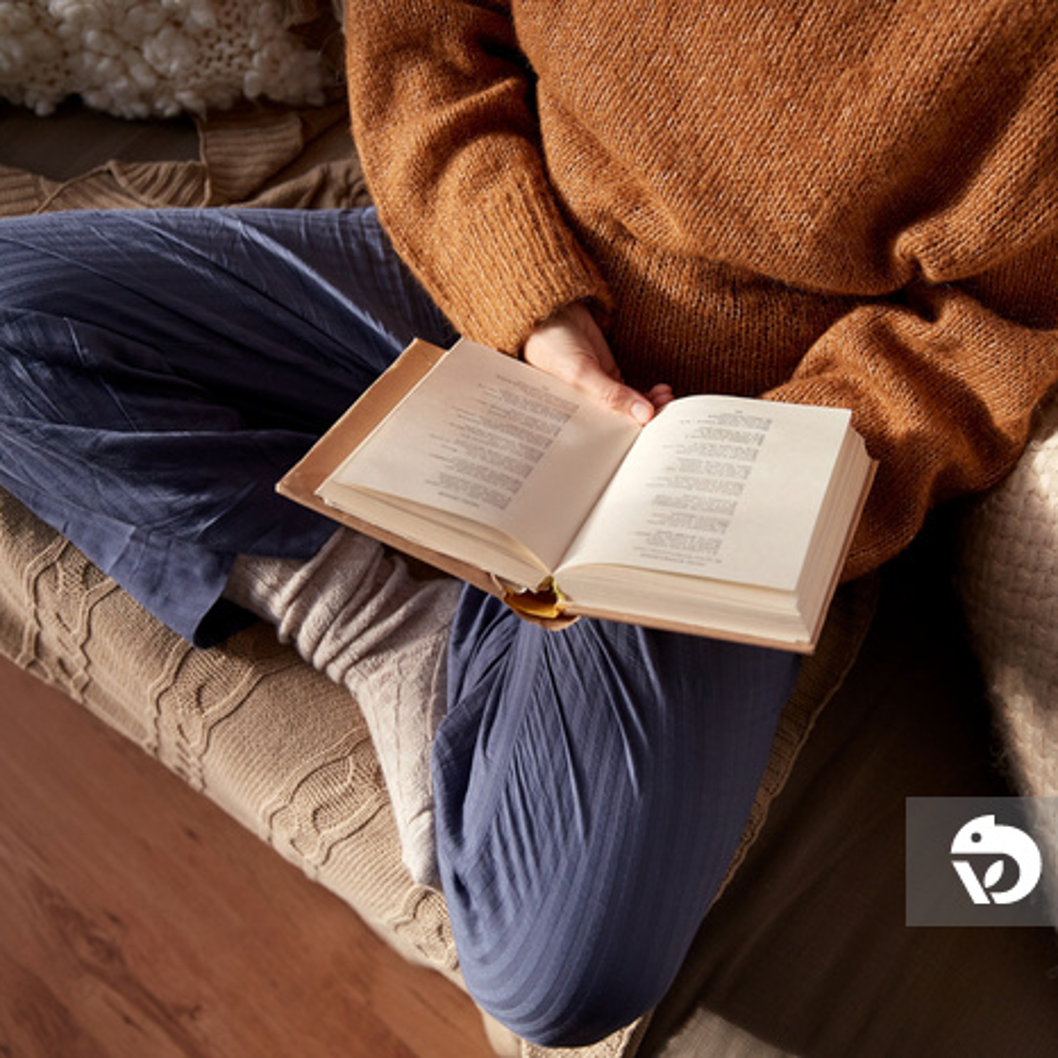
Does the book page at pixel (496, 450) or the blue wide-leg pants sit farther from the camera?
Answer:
The blue wide-leg pants.
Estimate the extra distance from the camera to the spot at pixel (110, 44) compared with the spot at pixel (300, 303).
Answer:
That's about 19.1 centimeters.
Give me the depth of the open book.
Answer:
66.9 centimeters or so.
